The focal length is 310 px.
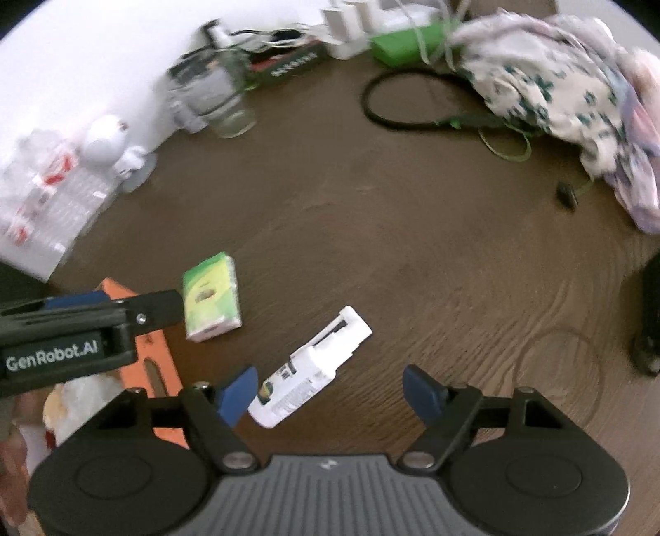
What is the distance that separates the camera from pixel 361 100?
0.298 m

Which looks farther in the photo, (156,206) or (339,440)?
(156,206)

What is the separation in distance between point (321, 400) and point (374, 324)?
65 mm

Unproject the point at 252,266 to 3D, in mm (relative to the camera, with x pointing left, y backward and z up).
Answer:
(68, -263, 28)

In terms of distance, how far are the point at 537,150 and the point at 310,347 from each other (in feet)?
0.891

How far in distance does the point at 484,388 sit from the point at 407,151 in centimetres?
21.4

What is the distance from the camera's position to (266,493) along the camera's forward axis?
4.6 centimetres

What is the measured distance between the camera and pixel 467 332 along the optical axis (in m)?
0.193

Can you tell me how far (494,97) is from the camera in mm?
226

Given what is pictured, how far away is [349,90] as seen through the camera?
318mm

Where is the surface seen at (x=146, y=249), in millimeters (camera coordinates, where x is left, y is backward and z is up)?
(227, -328, 61)

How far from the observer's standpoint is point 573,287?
0.176m

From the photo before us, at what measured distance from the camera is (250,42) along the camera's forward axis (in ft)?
1.095

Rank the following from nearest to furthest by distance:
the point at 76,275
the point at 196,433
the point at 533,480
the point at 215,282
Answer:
the point at 533,480
the point at 196,433
the point at 215,282
the point at 76,275

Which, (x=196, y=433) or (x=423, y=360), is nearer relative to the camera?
(x=196, y=433)

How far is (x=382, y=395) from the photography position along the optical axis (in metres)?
0.196

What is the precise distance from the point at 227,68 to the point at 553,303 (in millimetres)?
397

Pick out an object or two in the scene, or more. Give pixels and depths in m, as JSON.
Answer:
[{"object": "white spray bottle", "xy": [310, 367], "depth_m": 0.189}]
